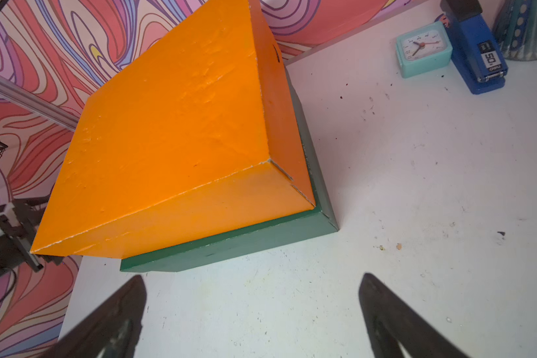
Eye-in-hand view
**Question:** In a left-right mirrored copy of this photo, which side shows the teal clock, right or left?
**Answer:** left

**Question:** If the gripper needs to reach the teal clock, does it go left or right from the camera's viewpoint?
**Answer:** right

**Question:** If some code reports x(the blue stapler) < x(the dark green shoebox) for this photo, which way across the image, left or right, does its x-axis run?
**Answer:** left

**Question:** Tap the blue stapler on its right side, camera view. Does the blue stapler end up farther or closer, relative to the dark green shoebox?
**Answer:** closer

**Question:** With image rows numbered from the top starting at zero, is the row number of the teal clock larger than that of the dark green shoebox?
**Answer:** no

